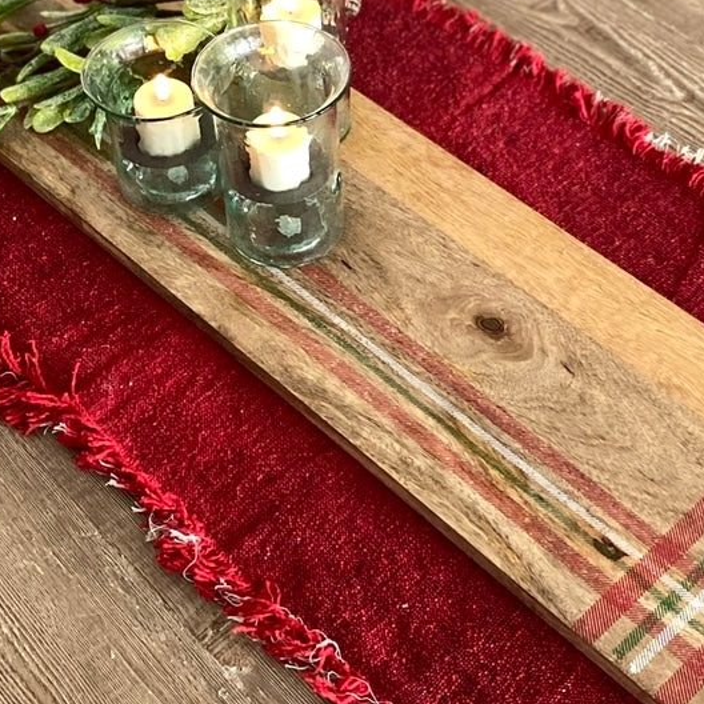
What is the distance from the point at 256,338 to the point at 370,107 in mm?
254

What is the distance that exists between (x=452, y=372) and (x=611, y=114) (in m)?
0.32

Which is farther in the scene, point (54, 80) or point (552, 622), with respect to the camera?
point (54, 80)

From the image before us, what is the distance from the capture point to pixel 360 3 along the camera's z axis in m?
1.27

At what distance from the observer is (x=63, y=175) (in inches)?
44.2

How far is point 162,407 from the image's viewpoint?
1.02 metres

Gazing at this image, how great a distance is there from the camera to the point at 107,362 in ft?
3.44

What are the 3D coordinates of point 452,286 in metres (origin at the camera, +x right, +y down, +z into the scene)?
(0.07, -0.05, 1.03)

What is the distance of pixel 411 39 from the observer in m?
1.24

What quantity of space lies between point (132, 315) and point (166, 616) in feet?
0.83

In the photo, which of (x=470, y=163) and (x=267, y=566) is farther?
(x=470, y=163)

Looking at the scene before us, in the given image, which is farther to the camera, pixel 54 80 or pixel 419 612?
pixel 54 80

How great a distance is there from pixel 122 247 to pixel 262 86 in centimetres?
17

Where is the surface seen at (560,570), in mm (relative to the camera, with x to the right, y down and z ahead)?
(134, 140, 899)

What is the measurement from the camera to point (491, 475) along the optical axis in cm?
94

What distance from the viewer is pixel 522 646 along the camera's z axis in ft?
2.95

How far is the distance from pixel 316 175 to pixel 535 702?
402 mm

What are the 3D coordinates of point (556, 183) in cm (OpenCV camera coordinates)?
(17, -14, 113)

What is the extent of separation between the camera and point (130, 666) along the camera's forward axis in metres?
0.91

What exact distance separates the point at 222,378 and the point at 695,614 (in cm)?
38

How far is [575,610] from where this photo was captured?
34.7 inches
